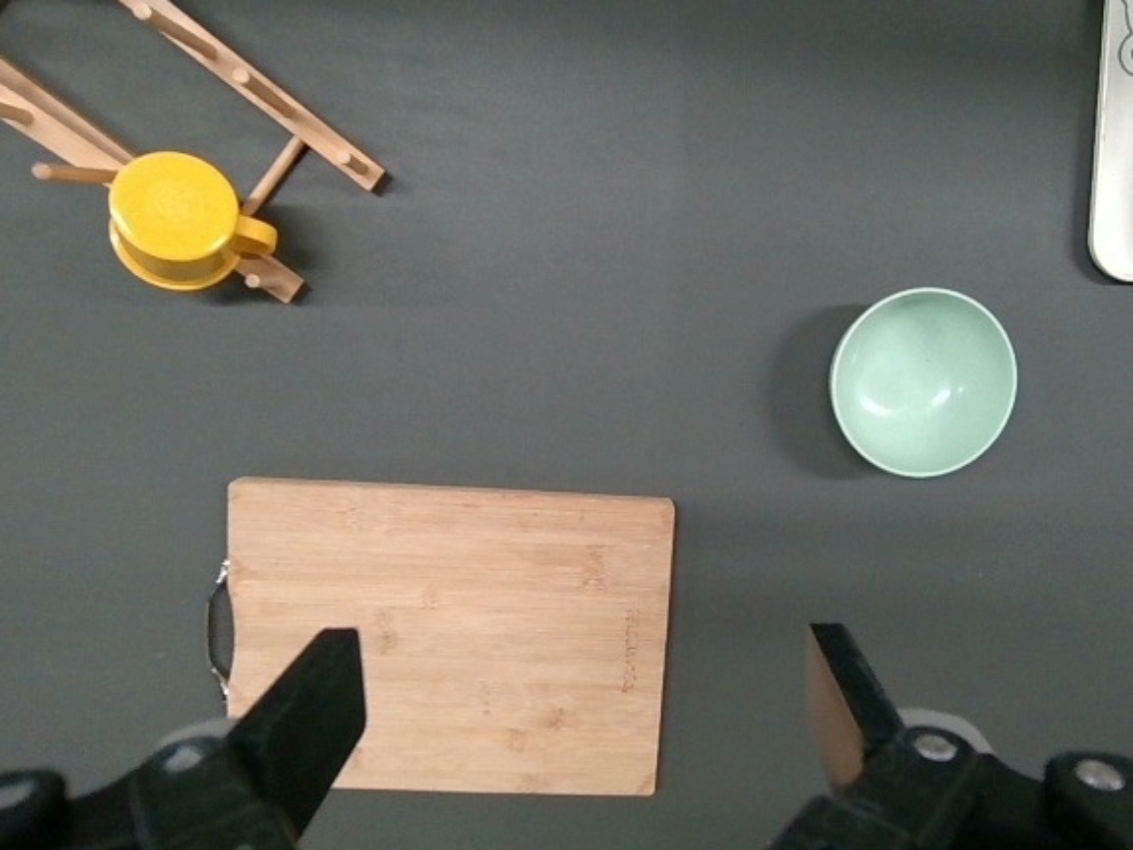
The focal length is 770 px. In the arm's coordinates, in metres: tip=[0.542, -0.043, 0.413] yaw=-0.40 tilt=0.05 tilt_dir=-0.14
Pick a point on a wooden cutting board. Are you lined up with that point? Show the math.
Wooden cutting board: at (508, 612)
Going straight down, the gripper lands at: (598, 426)
Error right in the image ≈ -0.073 m
Error up in the image ≈ -0.141 m
Image right, in the arm's axes = (cos(yaw), sin(yaw)) = (cos(-0.40), sin(-0.40)) = (0.921, -0.389)
Image up, in the arm's axes = (-sin(yaw), cos(yaw)) = (0.389, 0.921)
Move = error right × image right + error up × image up = -0.073 × (0.921, -0.389) + (-0.141) × (0.389, 0.921) = (-0.122, -0.101) m
New position = tip + move = (0.542, -0.043) + (-0.122, -0.101) = (0.420, -0.144) m
Length of the move = √((-0.122)² + (-0.101)²) = 0.158 m
Lined up (within 0.02 m)? 0.158 ≥ 0.02, so no
